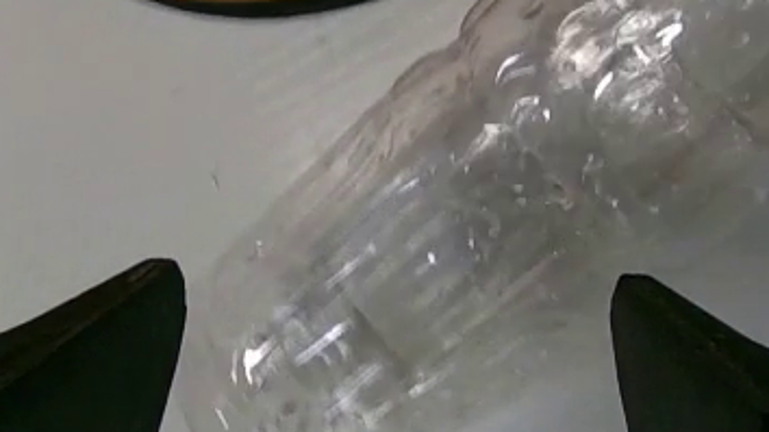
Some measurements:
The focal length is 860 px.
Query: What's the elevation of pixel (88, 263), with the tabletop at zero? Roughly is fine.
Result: 0 in
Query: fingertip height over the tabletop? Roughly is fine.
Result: 3 in
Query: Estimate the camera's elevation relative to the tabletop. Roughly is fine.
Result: 8 in
